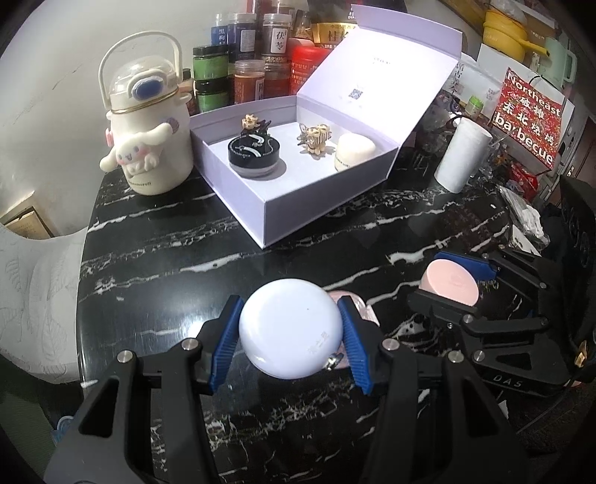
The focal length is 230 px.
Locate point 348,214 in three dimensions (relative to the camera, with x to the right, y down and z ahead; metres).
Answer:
(0.068, -0.028, 0.263)

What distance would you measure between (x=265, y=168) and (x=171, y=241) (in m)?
0.140

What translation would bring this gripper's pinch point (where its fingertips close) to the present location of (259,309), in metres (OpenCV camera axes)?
(-0.014, -0.003, -0.032)

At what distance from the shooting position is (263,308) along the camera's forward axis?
99mm

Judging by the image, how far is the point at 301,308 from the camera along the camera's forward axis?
0.102 metres

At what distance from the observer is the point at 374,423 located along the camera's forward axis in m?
0.125

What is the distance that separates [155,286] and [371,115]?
1.166 ft

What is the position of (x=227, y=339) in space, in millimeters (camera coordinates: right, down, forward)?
(-26, 42, 85)

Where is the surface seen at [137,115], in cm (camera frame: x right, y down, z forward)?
(-15.1, -12.0, 16.3)

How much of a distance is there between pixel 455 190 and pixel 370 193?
0.643 ft

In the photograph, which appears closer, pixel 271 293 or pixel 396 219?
pixel 271 293

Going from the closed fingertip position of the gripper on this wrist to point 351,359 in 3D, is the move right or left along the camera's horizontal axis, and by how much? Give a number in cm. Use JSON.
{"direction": "right", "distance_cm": 2.6}

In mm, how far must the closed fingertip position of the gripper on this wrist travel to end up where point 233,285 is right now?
80

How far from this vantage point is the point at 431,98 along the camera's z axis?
0.242 metres

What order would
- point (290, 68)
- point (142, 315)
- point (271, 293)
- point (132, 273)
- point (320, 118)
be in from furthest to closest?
point (290, 68)
point (320, 118)
point (132, 273)
point (142, 315)
point (271, 293)

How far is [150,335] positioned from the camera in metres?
0.153

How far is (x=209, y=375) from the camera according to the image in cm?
6.4

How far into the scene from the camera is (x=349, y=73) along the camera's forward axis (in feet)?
1.025

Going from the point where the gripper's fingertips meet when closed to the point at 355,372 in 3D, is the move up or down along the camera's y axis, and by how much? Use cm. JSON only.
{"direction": "down", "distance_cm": 1.9}

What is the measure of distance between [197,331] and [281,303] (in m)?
0.104

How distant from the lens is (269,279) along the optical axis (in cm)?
20.0

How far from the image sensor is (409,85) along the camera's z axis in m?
0.259

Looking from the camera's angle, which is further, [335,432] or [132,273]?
[132,273]

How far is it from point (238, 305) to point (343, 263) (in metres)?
0.135

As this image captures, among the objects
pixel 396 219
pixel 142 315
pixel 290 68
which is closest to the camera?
pixel 142 315

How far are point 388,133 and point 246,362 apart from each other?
0.327 m
